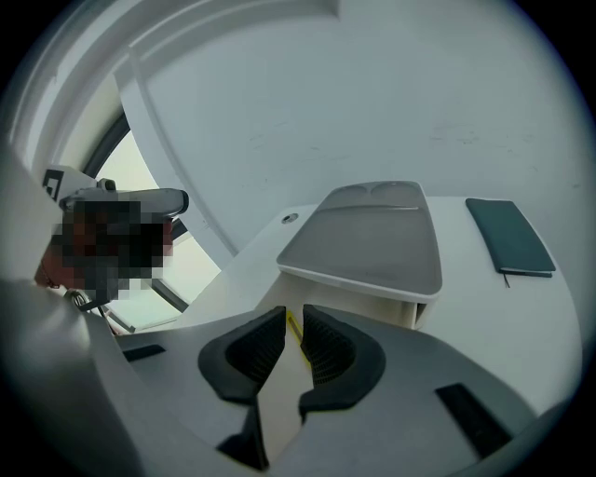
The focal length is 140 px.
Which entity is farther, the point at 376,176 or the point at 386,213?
the point at 376,176

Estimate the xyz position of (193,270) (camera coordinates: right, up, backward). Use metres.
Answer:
(-0.843, -0.277, -0.960)

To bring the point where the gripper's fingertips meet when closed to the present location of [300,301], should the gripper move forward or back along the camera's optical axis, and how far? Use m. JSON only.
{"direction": "forward", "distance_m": 0.095}

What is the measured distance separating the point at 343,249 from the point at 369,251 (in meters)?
0.03

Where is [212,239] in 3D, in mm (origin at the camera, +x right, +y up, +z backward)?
(-385, -17, -578)

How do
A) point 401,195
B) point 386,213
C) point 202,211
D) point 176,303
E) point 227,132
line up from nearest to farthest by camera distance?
point 386,213, point 401,195, point 227,132, point 202,211, point 176,303

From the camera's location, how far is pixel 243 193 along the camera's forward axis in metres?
0.56

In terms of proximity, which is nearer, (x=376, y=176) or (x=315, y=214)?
(x=315, y=214)

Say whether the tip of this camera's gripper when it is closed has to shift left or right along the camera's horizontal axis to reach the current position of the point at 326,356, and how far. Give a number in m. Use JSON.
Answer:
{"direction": "right", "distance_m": 0.025}

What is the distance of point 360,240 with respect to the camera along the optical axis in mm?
169

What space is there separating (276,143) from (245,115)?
0.526 ft

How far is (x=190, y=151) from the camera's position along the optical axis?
1.389ft

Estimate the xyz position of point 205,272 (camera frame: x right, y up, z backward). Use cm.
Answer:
(-74.6, -29.3, -99.2)

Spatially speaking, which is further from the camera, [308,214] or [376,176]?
[376,176]

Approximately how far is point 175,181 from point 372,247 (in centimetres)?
67.1

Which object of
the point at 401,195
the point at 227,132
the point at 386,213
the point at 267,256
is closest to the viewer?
the point at 386,213

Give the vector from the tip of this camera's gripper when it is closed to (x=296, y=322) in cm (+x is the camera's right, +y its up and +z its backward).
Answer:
(0.5, -6.9, -7.4)

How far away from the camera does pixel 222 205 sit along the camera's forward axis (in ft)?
1.83

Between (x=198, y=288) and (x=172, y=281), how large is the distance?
0.25 meters

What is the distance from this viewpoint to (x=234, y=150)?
47.0 centimetres

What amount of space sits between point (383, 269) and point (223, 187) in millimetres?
607

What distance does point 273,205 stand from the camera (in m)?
0.61

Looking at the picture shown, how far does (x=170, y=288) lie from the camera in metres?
0.99

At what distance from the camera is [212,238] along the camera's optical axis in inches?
22.69

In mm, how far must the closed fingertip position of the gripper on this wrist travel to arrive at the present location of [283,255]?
101

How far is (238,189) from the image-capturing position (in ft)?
1.79

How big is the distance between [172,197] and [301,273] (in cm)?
16.1
